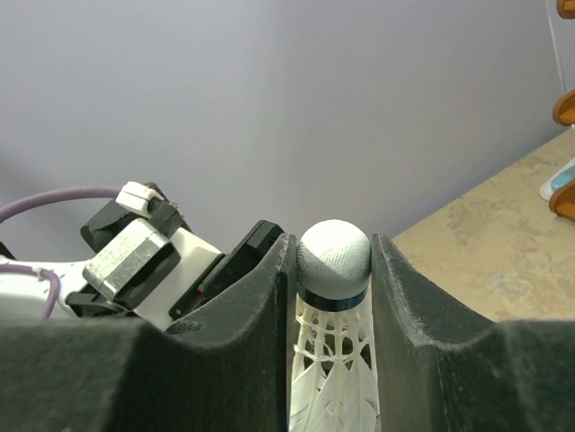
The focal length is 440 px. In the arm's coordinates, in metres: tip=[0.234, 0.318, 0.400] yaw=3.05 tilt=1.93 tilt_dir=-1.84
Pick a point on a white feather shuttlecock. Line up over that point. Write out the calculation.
White feather shuttlecock: pixel (333, 261)
Where the gripper would land: (335, 241)
Error right in the image ≈ 0.001 m
Error up in the image ≈ -0.016 m
Image right, in the arm's axes = (cos(yaw), sin(yaw)) = (cos(3.05), sin(3.05)) = (-0.996, 0.091)
Image up, in the arm's axes = (-sin(yaw), cos(yaw)) = (-0.091, -0.996)
Move = error right × image right + error up × image up = 0.001 × (-0.996, 0.091) + (-0.016) × (-0.091, -0.996) = (0.000, 0.016) m
New position = tip + move = (0.234, 0.318) + (0.000, 0.016) = (0.234, 0.334) m
Length of the move = √(0.000² + 0.016²) = 0.016 m
Lined up to begin with (within 0.02 m)? 0.016 < 0.02, so yes
